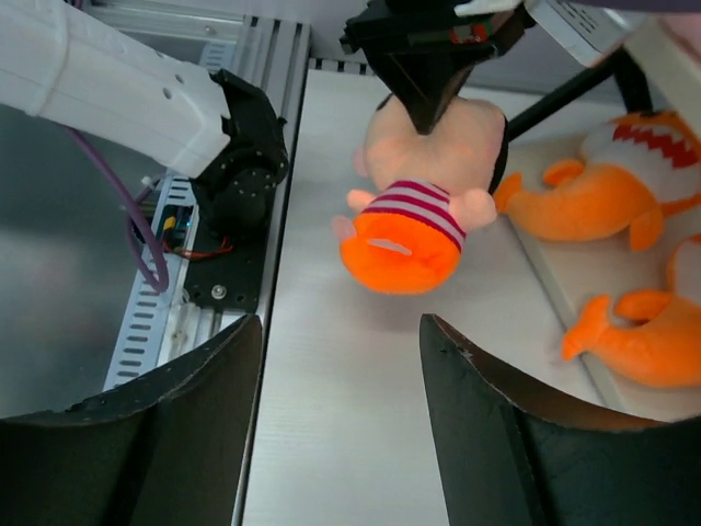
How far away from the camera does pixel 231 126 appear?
305mm

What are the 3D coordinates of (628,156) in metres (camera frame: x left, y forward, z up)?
(-0.249, 0.381, 0.099)

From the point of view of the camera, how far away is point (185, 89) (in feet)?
0.921

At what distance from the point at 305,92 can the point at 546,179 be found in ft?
0.980

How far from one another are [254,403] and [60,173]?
0.321 m

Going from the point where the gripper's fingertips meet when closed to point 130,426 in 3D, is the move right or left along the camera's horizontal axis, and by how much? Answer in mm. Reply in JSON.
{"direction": "left", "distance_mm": 27}

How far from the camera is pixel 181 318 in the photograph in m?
0.391

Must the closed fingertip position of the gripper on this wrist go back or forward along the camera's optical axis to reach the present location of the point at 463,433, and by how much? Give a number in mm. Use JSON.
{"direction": "back", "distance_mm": 58}

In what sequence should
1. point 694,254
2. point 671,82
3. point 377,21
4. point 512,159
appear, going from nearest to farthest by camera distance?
point 377,21, point 671,82, point 694,254, point 512,159

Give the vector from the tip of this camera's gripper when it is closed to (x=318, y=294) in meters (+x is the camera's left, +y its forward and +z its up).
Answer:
(0.028, 0.270, -0.007)

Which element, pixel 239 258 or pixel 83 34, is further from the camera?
pixel 239 258

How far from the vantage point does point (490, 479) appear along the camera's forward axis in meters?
0.075

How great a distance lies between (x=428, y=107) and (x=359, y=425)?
0.262 metres

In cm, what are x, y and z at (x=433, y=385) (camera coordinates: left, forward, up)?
(-2.4, 12.2, -3.4)

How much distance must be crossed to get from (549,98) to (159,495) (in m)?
0.502

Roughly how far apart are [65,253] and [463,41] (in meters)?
0.402

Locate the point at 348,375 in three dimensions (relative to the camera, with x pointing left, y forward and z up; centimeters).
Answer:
(0.1, 38.8, -9.8)

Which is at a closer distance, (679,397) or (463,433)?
(463,433)

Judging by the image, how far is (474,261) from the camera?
0.448 metres

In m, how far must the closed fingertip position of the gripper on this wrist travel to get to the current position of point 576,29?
0.160

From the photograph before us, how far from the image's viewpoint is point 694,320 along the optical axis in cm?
35.2

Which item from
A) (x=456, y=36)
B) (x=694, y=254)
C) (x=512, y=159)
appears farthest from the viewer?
(x=512, y=159)

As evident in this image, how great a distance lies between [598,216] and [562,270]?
0.204 feet

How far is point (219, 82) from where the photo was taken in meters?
0.317

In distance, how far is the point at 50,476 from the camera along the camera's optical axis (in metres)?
0.046

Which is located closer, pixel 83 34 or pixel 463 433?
pixel 463 433

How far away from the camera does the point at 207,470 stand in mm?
88
